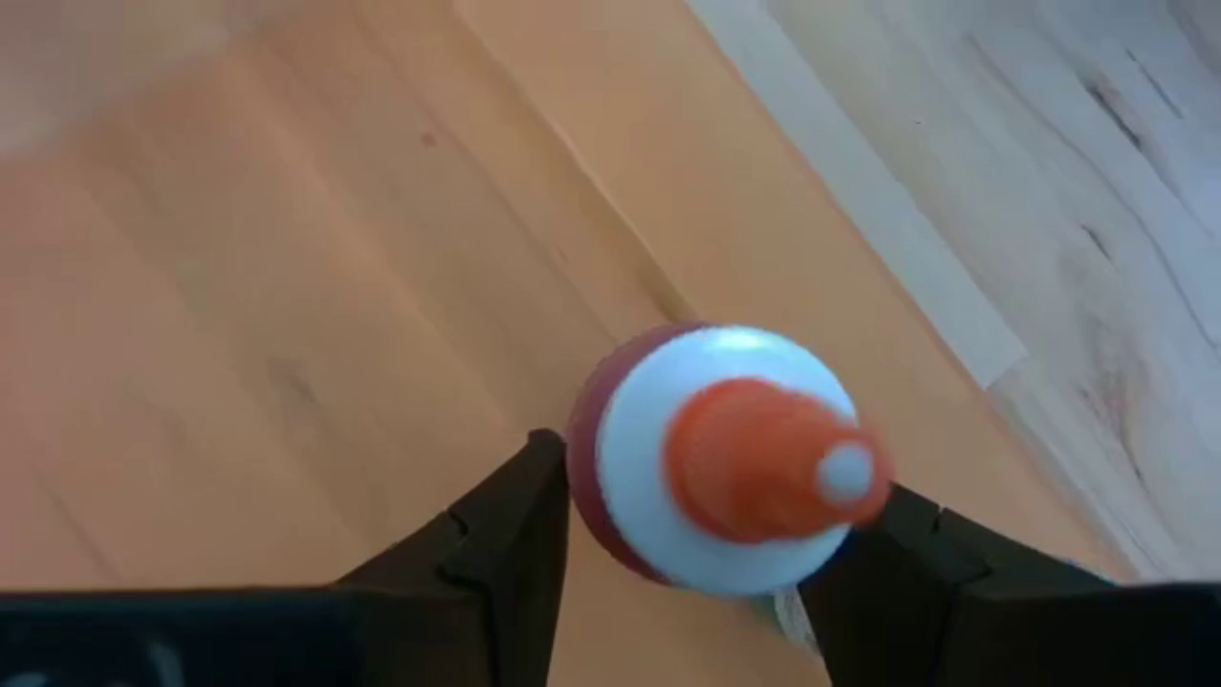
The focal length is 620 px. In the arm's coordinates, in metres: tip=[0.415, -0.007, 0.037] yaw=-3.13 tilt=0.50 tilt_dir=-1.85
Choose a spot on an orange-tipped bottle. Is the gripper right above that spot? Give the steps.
Orange-tipped bottle: pixel (735, 458)
Spot straight below the gripper: (623, 442)
Error right in the picture ~ -0.005 m (measured parallel to the ground, though from here the point appears right of the landing spot)
Error up in the picture ~ 0.002 m
Picture right, in the arm's axes = (cos(yaw), sin(yaw)) = (cos(-3.13), sin(-3.13)) = (-1.000, -0.012)
Picture up, in the arm's axes = (-sin(yaw), cos(yaw)) = (0.012, -1.000)
Move = error right * picture right + error up * picture up = -0.005 * (-1.000, -0.012) + 0.002 * (0.012, -1.000) = (0.005, -0.002) m
Target = tip + move = (0.415, -0.007) + (0.005, -0.002) = (0.420, -0.009) m
Length of the move = sqrt(0.005**2 + (-0.002)**2) = 0.005 m
Lined up (within 0.02 m)? 0.005 < 0.02, so yes
